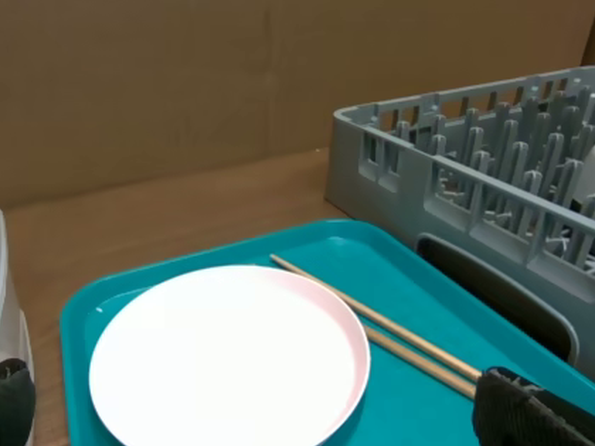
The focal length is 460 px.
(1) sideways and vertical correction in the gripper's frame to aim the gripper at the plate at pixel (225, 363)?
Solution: Left: 2.1 centimetres / down: 15.8 centimetres.
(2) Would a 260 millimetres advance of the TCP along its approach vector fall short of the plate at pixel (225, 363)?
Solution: No.
